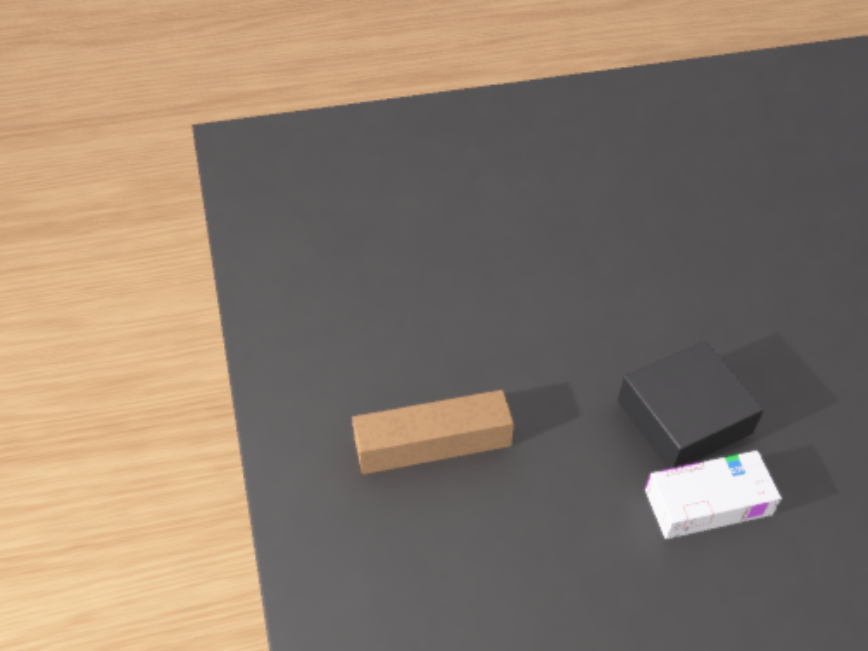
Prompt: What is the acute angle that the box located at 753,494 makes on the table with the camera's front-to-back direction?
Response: About 77°

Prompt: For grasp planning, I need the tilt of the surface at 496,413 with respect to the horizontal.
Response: About 0°

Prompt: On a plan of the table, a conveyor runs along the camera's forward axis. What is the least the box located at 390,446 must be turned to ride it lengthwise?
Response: About 78°

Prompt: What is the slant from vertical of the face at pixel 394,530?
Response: About 90°

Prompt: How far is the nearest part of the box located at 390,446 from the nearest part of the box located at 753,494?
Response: About 10.6 centimetres

